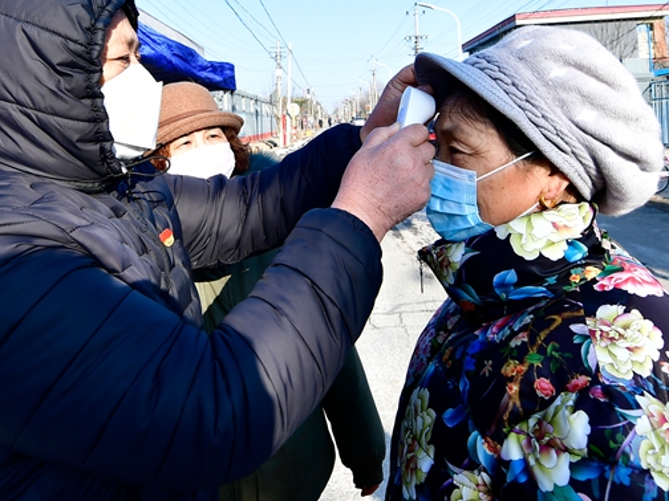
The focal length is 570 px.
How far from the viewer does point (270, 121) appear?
4619 cm

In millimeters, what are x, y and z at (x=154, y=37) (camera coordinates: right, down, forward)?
(-1872, -2215, 5854)

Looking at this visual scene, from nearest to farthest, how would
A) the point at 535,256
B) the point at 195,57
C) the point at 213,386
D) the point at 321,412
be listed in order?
the point at 213,386 → the point at 535,256 → the point at 321,412 → the point at 195,57

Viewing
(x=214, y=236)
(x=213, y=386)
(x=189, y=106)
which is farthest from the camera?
(x=189, y=106)

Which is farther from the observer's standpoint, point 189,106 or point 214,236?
point 189,106

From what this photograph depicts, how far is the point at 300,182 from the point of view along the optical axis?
73.7 inches

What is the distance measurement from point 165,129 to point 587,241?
2.06m

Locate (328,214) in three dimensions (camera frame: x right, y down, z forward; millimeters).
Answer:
(-12, -70, 1102)

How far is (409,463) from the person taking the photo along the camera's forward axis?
1.40 meters

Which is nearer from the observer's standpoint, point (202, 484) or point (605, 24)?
point (202, 484)

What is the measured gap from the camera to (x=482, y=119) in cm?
146

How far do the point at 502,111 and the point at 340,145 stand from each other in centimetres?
68

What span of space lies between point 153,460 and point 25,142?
0.70 meters

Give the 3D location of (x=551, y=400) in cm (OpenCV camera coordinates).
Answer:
(40, 28, 109)

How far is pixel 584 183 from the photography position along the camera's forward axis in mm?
1316

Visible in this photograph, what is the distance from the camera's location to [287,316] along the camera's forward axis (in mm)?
978

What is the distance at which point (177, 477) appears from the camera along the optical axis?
0.93 m

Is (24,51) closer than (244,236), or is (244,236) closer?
(24,51)

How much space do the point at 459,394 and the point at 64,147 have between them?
101 centimetres

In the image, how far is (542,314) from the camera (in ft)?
3.93

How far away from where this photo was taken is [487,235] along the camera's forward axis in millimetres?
1332

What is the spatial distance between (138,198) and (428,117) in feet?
2.58

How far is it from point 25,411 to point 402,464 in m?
0.93
